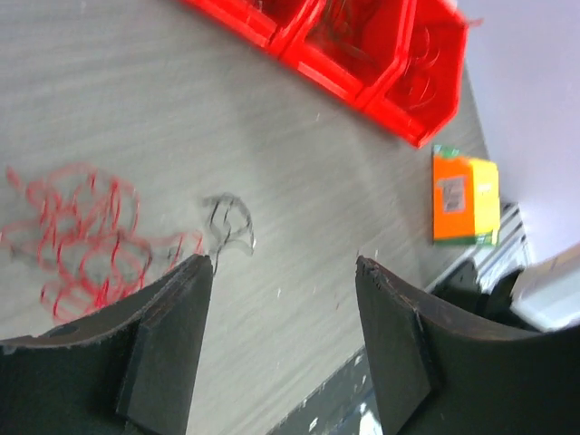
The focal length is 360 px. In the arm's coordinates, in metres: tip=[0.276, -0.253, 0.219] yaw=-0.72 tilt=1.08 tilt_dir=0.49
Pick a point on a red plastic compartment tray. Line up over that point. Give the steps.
Red plastic compartment tray: pixel (355, 65)
Spot straight below the gripper: (157, 258)
Error right in the image ≈ 0.228 m
Error up in the image ≈ 0.243 m
Image right, in the arm's axes = (cos(yaw), sin(yaw)) = (cos(-0.72), sin(-0.72)) = (0.752, -0.659)
Image up, in the arm's axes = (-sin(yaw), cos(yaw)) = (0.659, 0.752)
Move = error right × image right + error up × image up = 0.228 × (0.752, -0.659) + 0.243 × (0.659, 0.752) = (0.332, 0.032) m
Target = tip + move = (0.276, -0.253) + (0.332, 0.032) = (0.608, -0.221) m
Length of the move = √(0.332² + 0.032²) = 0.334 m
Lined up already (within 0.02 m)? 0.334 ≥ 0.02, so no
